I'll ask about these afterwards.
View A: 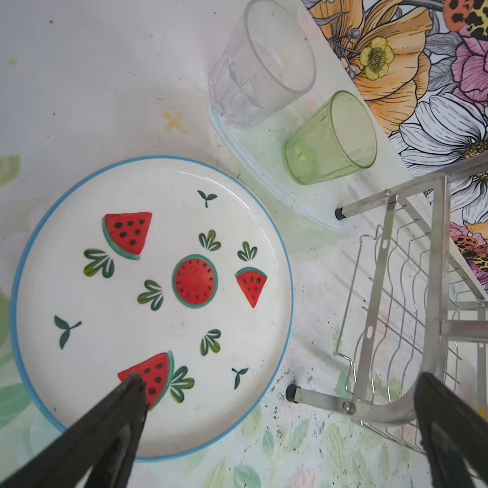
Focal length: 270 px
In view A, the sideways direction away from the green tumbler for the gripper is left.
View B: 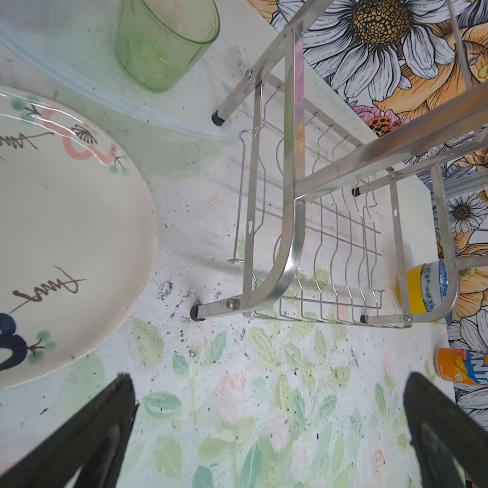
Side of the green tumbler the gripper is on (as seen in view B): right
